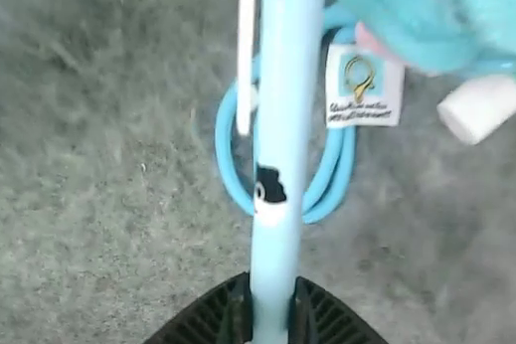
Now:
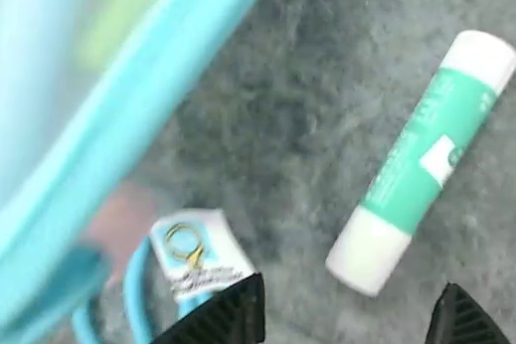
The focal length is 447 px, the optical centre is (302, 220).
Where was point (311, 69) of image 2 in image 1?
out of view
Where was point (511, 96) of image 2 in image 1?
out of view
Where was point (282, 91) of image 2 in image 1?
out of view
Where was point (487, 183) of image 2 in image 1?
out of view
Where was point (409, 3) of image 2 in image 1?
out of view
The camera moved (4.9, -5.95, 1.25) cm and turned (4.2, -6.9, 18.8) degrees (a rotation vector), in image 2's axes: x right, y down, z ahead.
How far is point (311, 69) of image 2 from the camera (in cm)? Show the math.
Match in image 1: out of view, so can't triangulate
Depth by eye ≈ 14.4 cm
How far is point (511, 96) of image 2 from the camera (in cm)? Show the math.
Match in image 1: out of view, so can't triangulate
Depth by eye ≈ 14.8 cm
